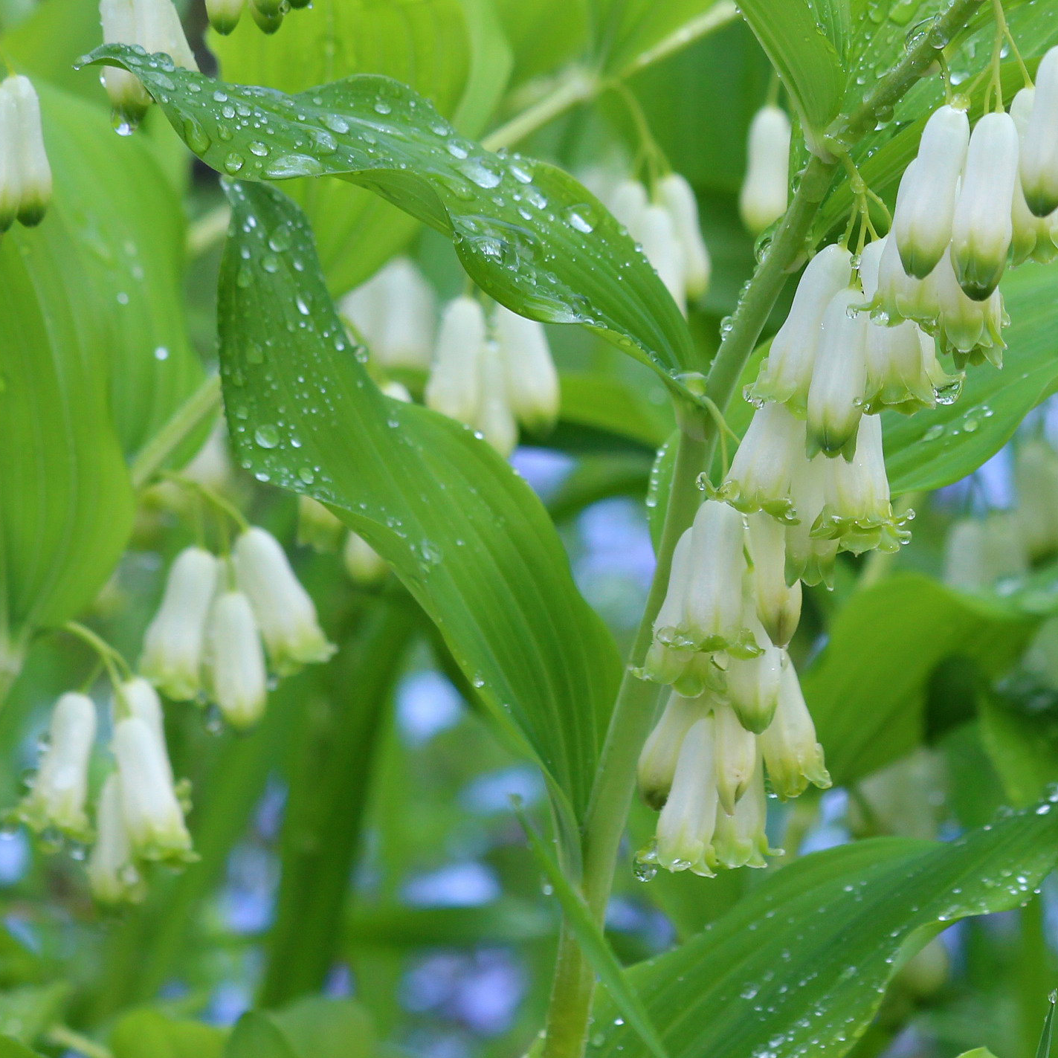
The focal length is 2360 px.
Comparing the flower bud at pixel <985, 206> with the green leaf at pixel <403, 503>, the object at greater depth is the green leaf.
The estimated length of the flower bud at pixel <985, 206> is 0.018 metres.
